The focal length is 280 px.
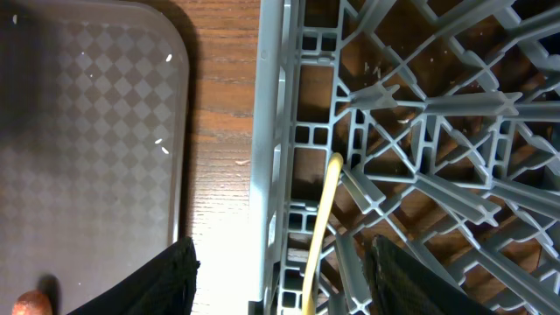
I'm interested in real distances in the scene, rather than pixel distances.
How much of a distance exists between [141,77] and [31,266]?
0.211 m

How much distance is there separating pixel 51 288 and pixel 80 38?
23.2 centimetres

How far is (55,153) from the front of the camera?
0.249 meters

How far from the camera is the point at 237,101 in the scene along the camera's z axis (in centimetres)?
22.9

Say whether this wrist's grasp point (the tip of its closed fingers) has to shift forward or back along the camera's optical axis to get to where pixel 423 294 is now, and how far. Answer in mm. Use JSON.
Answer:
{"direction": "back", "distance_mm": 34}

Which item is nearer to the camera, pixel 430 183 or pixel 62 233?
pixel 430 183

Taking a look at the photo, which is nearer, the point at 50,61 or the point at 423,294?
the point at 423,294

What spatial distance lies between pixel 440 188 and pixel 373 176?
1.88 inches

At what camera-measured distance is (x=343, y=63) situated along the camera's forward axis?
215mm

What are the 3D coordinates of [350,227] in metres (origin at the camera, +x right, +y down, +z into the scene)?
(0.060, 0.058, 0.232)

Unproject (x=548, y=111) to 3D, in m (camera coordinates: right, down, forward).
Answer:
(0.167, -0.028, 0.174)

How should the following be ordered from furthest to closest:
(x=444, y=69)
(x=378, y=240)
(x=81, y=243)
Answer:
(x=81, y=243), (x=444, y=69), (x=378, y=240)

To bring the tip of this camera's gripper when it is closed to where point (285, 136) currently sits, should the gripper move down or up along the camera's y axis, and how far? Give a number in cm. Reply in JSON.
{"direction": "up", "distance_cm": 4.6}

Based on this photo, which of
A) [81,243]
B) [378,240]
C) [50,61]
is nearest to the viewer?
[378,240]

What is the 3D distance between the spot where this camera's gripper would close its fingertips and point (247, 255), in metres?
0.048

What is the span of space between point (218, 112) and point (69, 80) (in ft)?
0.430

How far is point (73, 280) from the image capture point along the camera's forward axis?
0.867 feet

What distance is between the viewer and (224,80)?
0.228m

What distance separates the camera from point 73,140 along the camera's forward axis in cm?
24.5

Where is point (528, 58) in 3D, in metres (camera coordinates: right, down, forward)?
(0.176, -0.069, 0.198)

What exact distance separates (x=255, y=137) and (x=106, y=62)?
0.182 meters

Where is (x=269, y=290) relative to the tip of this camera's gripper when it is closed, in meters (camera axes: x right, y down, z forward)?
(-0.004, 0.043, 0.068)

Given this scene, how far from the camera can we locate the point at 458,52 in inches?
7.61

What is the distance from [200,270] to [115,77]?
181 mm

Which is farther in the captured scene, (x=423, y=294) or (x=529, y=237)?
(x=529, y=237)

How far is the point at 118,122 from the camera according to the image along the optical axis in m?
0.239

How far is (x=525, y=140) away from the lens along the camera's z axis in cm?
20.2
